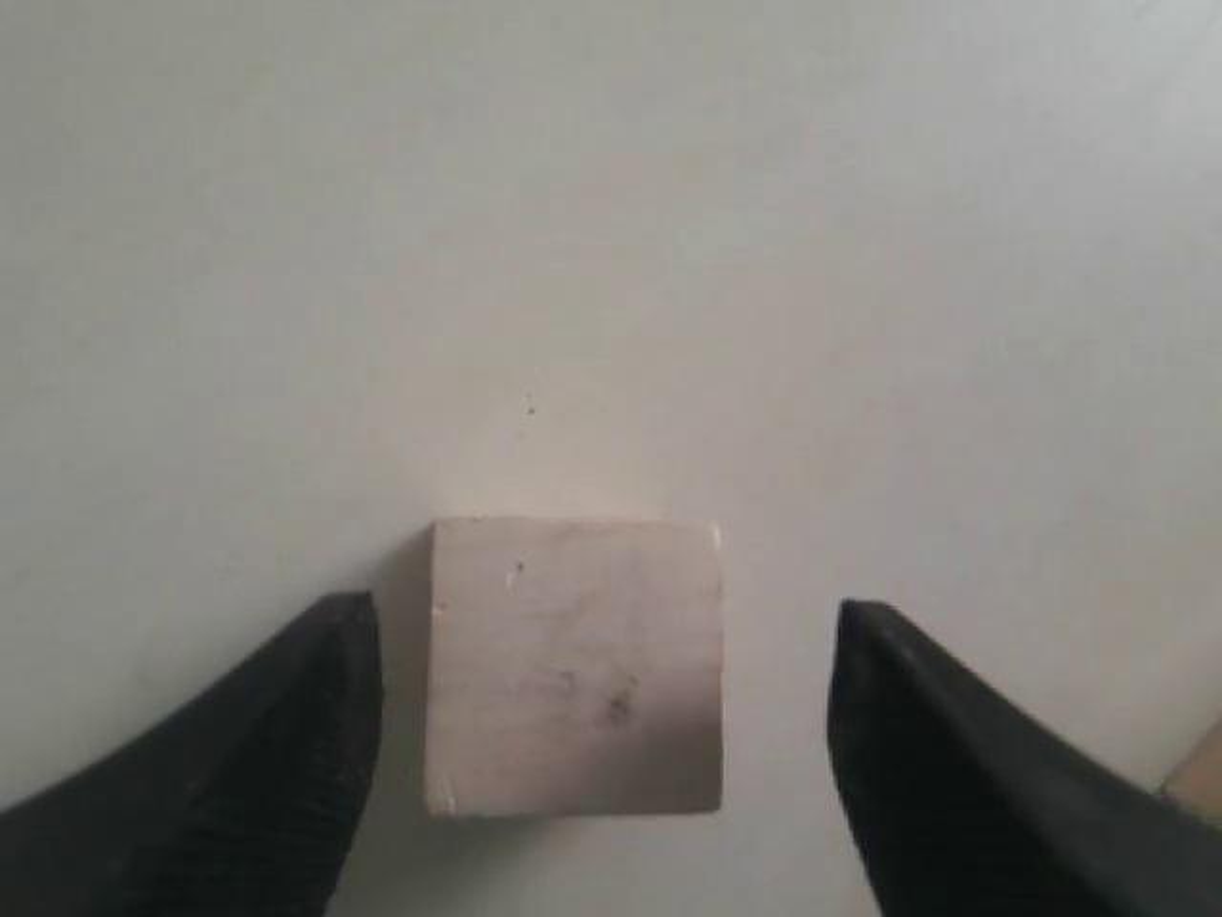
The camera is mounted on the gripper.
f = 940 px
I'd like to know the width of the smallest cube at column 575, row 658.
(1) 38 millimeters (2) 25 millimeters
(1) 38 millimeters

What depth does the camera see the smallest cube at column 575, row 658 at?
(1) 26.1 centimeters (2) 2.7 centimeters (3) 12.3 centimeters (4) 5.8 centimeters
(3) 12.3 centimeters

